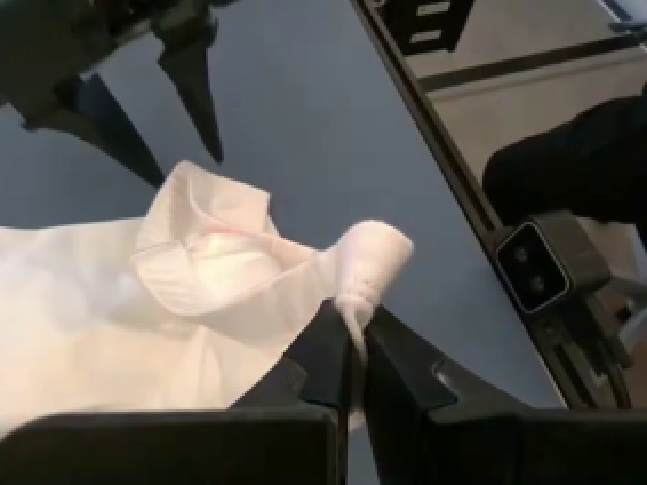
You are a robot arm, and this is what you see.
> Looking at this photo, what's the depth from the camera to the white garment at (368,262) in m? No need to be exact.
Approximately 0.11 m.
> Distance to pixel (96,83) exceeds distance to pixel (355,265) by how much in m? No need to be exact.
The gap is 0.13 m.
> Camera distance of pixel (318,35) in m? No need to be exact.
0.39 m from the camera.
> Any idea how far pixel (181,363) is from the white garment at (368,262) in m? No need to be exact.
approx 0.16 m
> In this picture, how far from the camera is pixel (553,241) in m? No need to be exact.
Depth: 0.23 m.
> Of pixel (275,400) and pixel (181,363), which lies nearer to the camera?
Pixel (275,400).
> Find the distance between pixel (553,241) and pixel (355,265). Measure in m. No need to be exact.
Looks like 0.16 m.
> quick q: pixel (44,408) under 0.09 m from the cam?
No.
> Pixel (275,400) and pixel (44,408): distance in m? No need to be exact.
About 0.22 m.
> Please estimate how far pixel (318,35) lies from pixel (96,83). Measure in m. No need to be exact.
It's about 0.21 m.
